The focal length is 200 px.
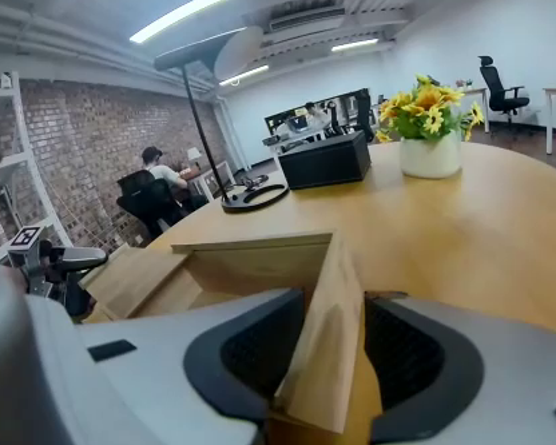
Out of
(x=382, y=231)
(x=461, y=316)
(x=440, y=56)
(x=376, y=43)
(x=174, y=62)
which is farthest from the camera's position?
(x=376, y=43)

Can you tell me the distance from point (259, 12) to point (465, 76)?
4.24 meters

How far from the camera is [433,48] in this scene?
257.4cm

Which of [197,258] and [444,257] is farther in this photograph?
[197,258]

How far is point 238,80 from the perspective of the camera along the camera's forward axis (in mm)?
5122

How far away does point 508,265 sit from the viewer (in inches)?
4.45

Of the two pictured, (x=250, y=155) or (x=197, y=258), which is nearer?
(x=197, y=258)

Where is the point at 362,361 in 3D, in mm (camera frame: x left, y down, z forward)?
(-58, 109, 132)

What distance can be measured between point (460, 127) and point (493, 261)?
0.23m

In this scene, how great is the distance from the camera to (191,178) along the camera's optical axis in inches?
110.66

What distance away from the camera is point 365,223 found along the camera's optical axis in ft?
0.94

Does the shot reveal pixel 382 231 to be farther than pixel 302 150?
No

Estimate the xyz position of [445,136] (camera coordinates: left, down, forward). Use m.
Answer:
(-0.286, -0.146, 0.250)

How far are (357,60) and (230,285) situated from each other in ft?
21.74

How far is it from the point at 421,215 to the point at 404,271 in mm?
110

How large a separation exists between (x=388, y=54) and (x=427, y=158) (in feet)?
21.93

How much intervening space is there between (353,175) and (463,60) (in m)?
4.74

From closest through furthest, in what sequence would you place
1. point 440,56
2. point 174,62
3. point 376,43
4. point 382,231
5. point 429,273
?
point 429,273 → point 382,231 → point 174,62 → point 440,56 → point 376,43

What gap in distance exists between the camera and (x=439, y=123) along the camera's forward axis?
0.710ft

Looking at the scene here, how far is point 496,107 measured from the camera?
1695 mm

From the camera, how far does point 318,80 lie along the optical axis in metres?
4.81

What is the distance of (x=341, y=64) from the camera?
4510 millimetres

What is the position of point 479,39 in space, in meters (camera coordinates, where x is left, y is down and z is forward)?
(-3.337, -3.223, 1.479)
